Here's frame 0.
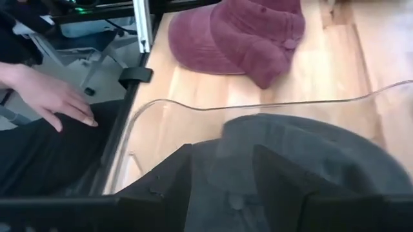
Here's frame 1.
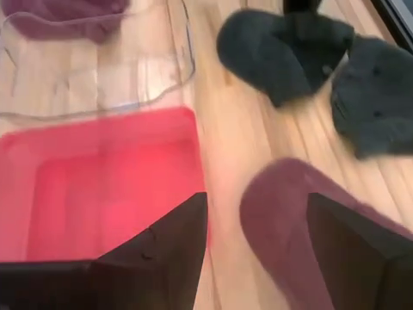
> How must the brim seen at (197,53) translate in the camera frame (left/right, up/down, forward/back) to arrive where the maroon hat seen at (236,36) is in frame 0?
right 5.4 cm, up 1.3 cm, back 3.7 cm
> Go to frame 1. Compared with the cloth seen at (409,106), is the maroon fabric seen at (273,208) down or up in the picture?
down
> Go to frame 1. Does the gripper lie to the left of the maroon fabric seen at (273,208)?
yes
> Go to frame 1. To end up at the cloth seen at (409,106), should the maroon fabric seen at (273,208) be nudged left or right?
right
